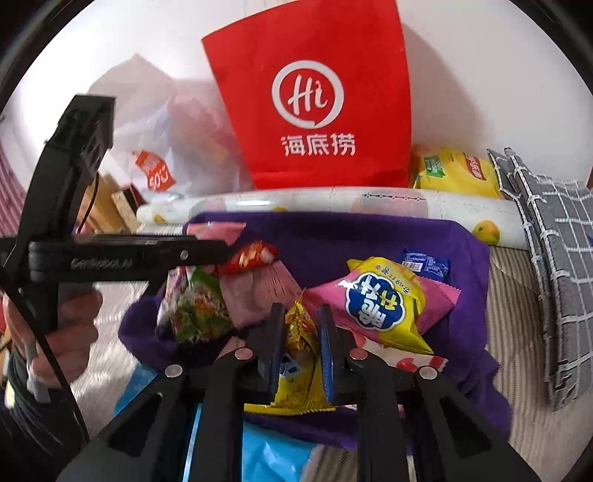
Quick one: depth of the surface at (235,97)?
a. 418 millimetres b. 127 millimetres c. 231 millimetres
c
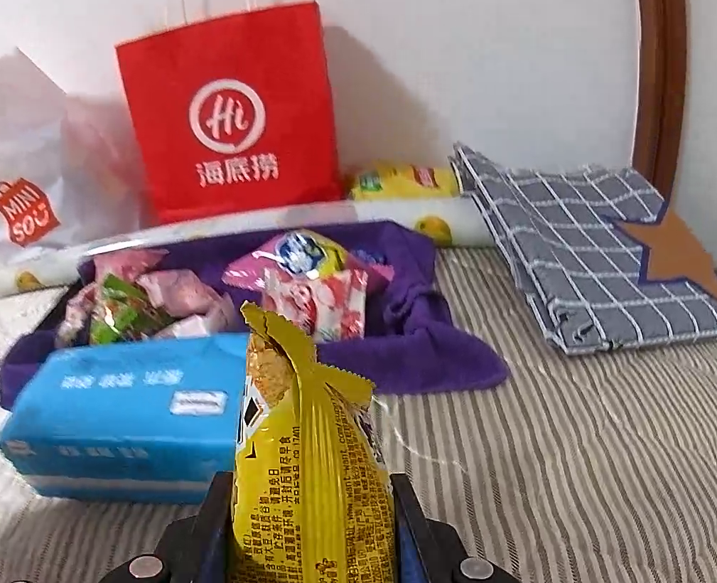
Quick one: depth of the surface at (171,434)?
a. 178 millimetres b. 97 millimetres
a
